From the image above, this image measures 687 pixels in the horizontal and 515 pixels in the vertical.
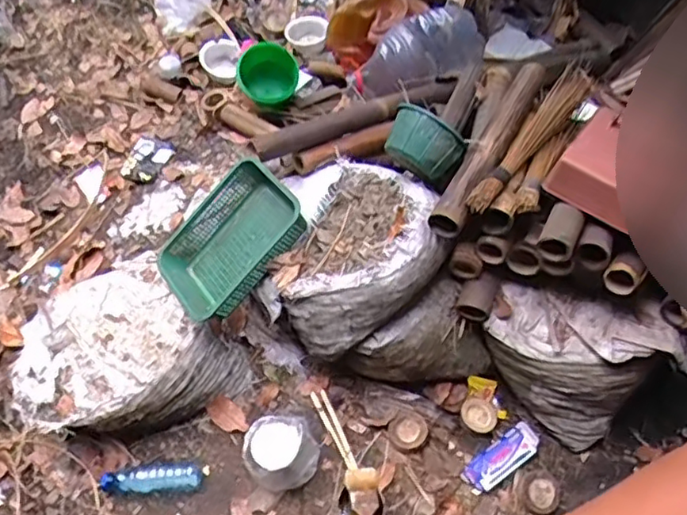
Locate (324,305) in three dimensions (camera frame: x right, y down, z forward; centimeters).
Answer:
(-4.0, 10.2, 133.4)

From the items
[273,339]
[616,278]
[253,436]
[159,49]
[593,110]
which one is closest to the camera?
[616,278]

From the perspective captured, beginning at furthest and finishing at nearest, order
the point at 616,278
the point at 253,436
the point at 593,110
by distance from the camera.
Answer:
the point at 593,110 → the point at 253,436 → the point at 616,278

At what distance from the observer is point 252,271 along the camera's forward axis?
1.411m

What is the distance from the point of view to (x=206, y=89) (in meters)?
1.905

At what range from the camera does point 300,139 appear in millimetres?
1487

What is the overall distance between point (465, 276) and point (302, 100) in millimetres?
794

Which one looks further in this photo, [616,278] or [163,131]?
[163,131]

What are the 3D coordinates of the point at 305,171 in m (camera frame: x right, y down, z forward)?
(-0.094, -0.213, 1.563)

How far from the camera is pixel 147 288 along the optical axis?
1.534 meters

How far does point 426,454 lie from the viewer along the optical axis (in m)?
1.500

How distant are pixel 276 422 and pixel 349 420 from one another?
0.216 meters

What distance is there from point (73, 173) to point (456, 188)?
1.088m

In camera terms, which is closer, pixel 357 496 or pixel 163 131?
pixel 357 496

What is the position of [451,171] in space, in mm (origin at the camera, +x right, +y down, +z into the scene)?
(244, -195, 1422)

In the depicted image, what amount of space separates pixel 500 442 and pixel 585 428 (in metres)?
0.196

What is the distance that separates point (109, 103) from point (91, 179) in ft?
0.868

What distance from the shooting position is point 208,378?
4.844ft

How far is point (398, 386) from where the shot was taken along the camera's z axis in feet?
5.094

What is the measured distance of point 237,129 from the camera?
1811mm

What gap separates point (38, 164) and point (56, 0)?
58.0 centimetres

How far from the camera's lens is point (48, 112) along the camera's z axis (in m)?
1.859

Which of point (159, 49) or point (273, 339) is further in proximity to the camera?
point (159, 49)
